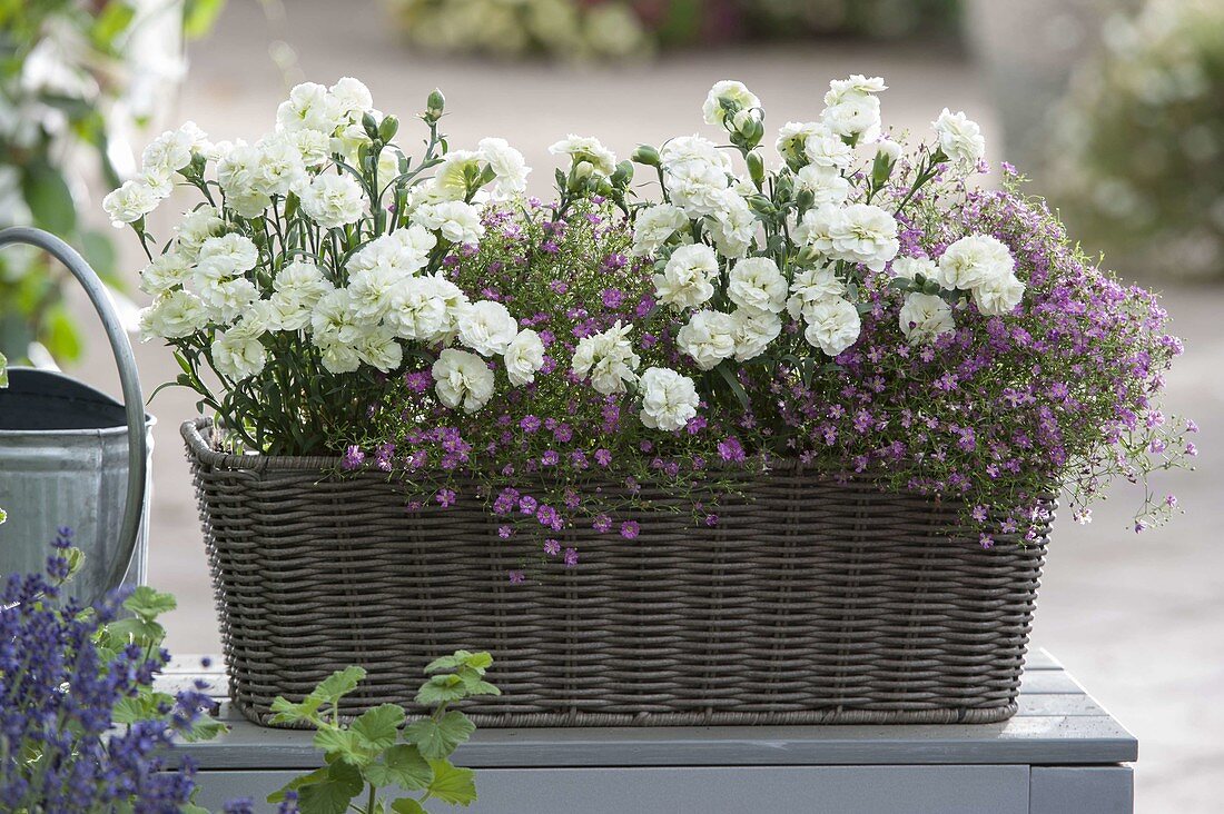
Depth to the basket rim at (333, 465), please. Give it in m.

about 1.58 m

Camera-to-woven wicker basket planter range in m?

about 1.61 m

How far into the scene is the spot at pixel (912, 240), counting from the camera in m?

about 1.60 m

What distance is there between the woven wicker basket planter at (623, 611) and the basket rim at (333, 465) in m?

about 0.22 m

What's the camera depth reading for the spot at pixel (854, 674) in m?

about 1.64 m

